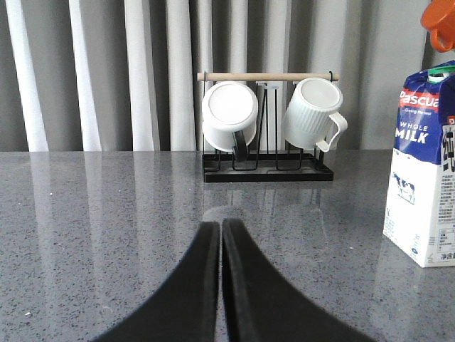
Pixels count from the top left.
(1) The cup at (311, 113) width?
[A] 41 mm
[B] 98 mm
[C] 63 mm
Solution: [B]
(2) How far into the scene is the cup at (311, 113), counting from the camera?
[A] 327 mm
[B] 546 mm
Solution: [B]
